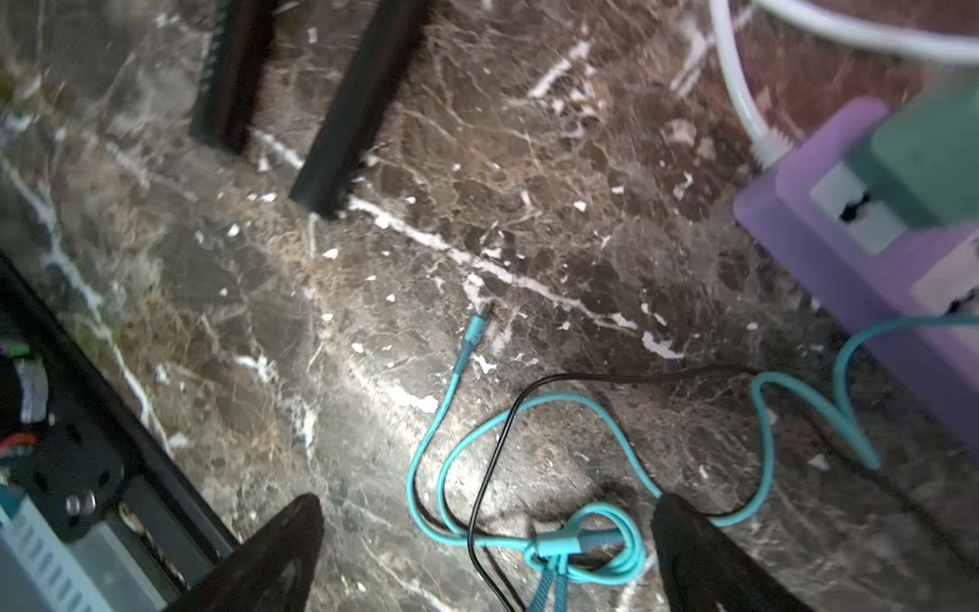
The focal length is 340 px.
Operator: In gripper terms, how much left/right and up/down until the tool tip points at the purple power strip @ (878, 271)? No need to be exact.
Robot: Right 15 cm, then up 4 cm
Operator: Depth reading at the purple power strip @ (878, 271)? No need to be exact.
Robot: 13 cm
